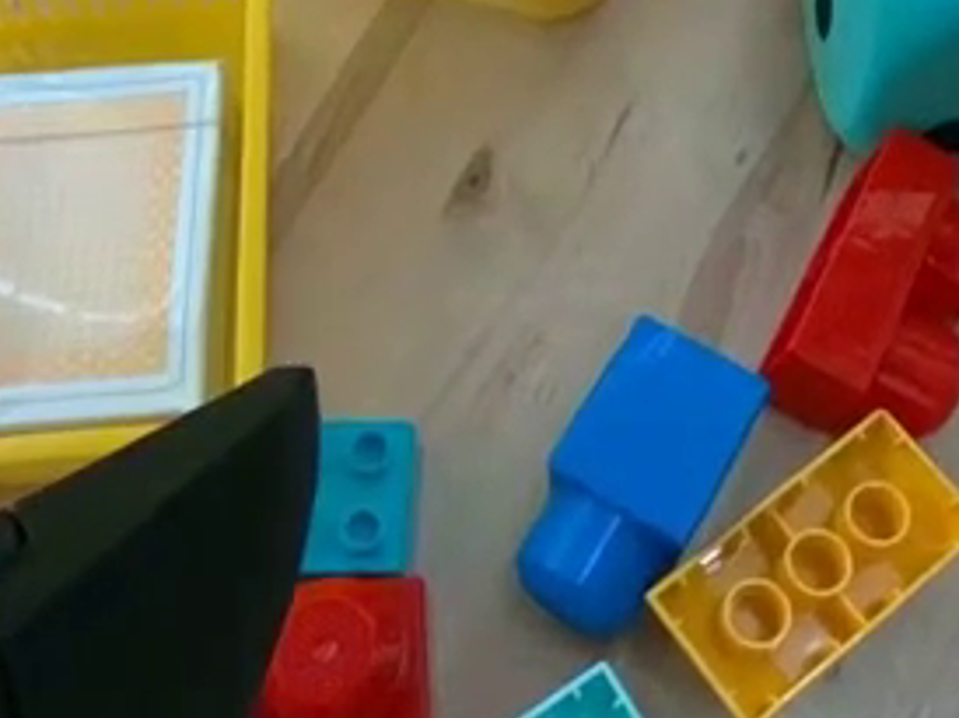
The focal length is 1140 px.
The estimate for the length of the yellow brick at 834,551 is 64 millimeters.
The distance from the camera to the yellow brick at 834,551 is 226 millimeters.
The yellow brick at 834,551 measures 31 millimeters across.
